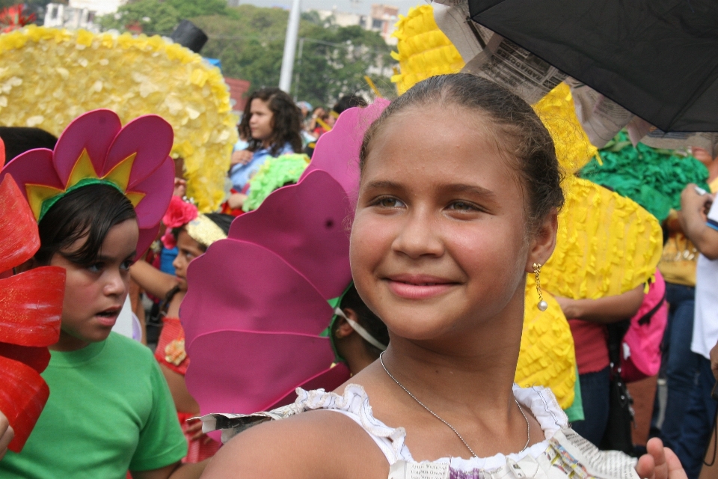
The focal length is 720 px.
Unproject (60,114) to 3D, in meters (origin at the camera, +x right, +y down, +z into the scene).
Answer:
(-1.24, -0.52, 3.01)

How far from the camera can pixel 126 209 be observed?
1.81m

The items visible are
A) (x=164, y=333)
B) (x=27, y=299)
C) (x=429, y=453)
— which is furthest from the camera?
(x=164, y=333)

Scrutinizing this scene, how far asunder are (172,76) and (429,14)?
64.3 inches

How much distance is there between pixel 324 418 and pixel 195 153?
8.68 feet

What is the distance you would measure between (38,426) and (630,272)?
2070 millimetres

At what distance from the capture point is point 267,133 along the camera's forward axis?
5406 mm

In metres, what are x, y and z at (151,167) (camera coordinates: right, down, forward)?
(-0.56, -0.19, 1.94)

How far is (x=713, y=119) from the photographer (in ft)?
6.07

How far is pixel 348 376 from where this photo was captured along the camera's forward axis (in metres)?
1.94

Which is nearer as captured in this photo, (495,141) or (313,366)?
(495,141)

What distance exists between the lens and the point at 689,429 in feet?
12.2

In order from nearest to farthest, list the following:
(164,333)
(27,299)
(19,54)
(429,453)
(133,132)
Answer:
(429,453)
(27,299)
(133,132)
(19,54)
(164,333)

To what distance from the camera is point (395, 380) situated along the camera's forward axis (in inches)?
49.8

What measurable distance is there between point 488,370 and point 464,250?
29cm

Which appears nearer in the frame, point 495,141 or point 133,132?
point 495,141

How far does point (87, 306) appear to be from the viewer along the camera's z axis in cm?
170

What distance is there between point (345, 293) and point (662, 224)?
302 cm

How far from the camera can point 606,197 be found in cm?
252

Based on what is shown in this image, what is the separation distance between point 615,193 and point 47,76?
2257 millimetres

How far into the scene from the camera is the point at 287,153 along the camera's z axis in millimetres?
5137

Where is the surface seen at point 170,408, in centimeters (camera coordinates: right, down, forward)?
(-52, 46, 198)

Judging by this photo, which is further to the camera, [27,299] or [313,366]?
[313,366]
